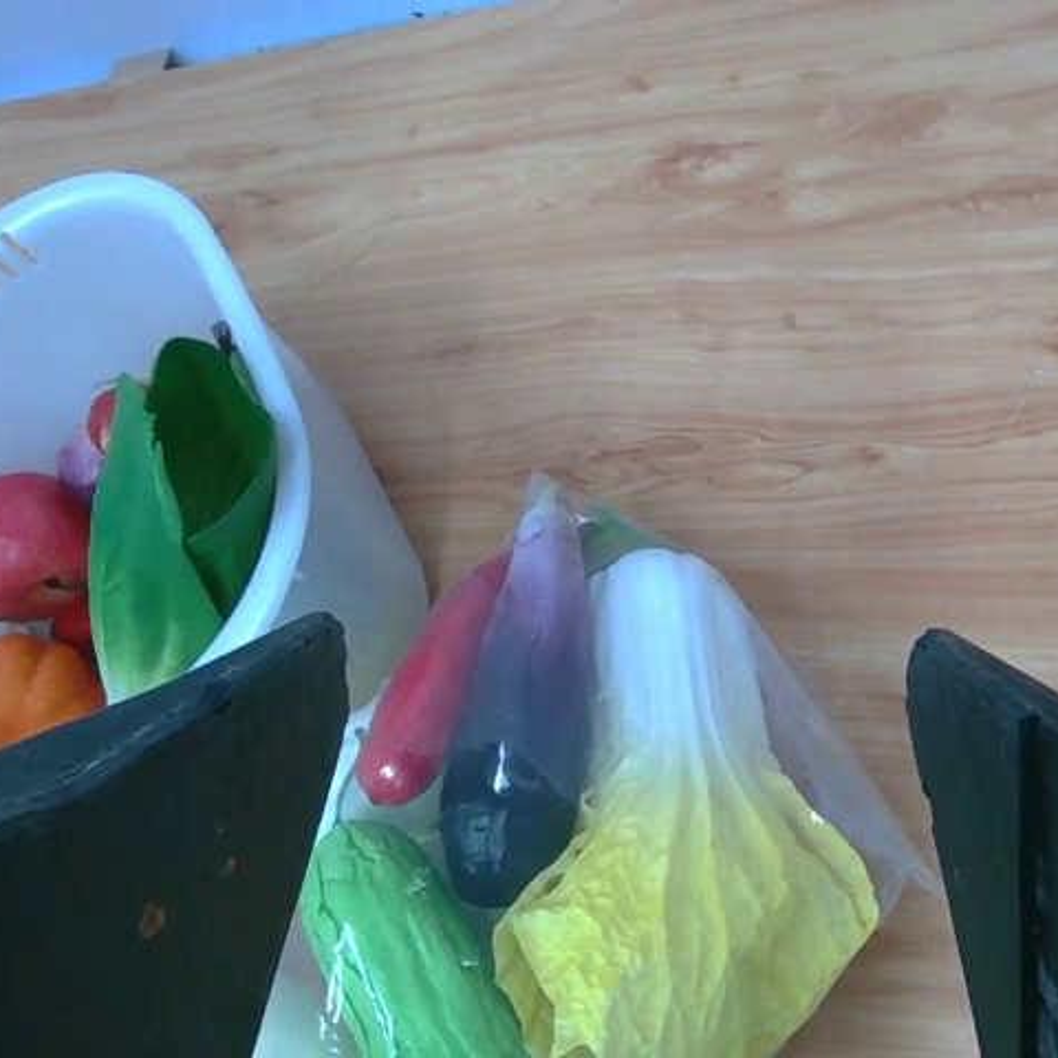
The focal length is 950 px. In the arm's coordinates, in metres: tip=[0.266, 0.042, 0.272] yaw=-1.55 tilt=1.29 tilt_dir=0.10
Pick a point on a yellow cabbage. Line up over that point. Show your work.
Yellow cabbage: pixel (682, 937)
Spot straight below the gripper: (791, 784)
Offset right in the image ≈ -0.030 m
Offset up in the image ≈ -0.045 m
Image right, in the arm's axes = (cos(yaw), sin(yaw)) = (cos(-1.55), sin(-1.55)) = (0.021, -1.000)
Image up, in the arm's axes = (-sin(yaw), cos(yaw)) = (1.000, 0.021)
Move = offset right × image right + offset up × image up = -0.030 × (0.021, -1.000) + (-0.045) × (1.000, 0.021) = (-0.046, 0.029) m
Target = tip + move = (0.266, 0.042) + (-0.046, 0.029) = (0.220, 0.071) m
Length of the move = √((-0.046)² + 0.029²) = 0.054 m
Lined up before the move (within 0.02 m)? 0.054 ≥ 0.02, so no
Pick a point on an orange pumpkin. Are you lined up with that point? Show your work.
Orange pumpkin: pixel (7, 688)
Spot straight below the gripper: (791, 784)
Offset right in the image ≈ -0.361 m
Offset up in the image ≈ 0.057 m
Image right, in the arm's axes = (cos(yaw), sin(yaw)) = (cos(-1.55), sin(-1.55)) = (0.021, -1.000)
Image up, in the arm's axes = (-sin(yaw), cos(yaw)) = (1.000, 0.021)
Move = offset right × image right + offset up × image up = -0.361 × (0.021, -1.000) + 0.057 × (1.000, 0.021) = (0.049, 0.362) m
Target = tip + move = (0.266, 0.042) + (0.049, 0.362) = (0.315, 0.404) m
Length of the move = √(0.049² + 0.362²) = 0.365 m
Lined up (within 0.02 m)? 0.365 ≥ 0.02, so no
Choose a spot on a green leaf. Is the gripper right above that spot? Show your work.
Green leaf: pixel (155, 618)
Spot straight below the gripper: (791, 784)
Offset right in the image ≈ -0.217 m
Offset up in the image ≈ 0.059 m
Image right, in the arm's axes = (cos(yaw), sin(yaw)) = (cos(-1.55), sin(-1.55)) = (0.021, -1.000)
Image up, in the arm's axes = (-sin(yaw), cos(yaw)) = (1.000, 0.021)
Move = offset right × image right + offset up × image up = -0.217 × (0.021, -1.000) + 0.059 × (1.000, 0.021) = (0.054, 0.218) m
Target = tip + move = (0.266, 0.042) + (0.054, 0.218) = (0.320, 0.260) m
Length of the move = √(0.054² + 0.218²) = 0.225 m
Lined up (within 0.02 m)? 0.225 ≥ 0.02, so no
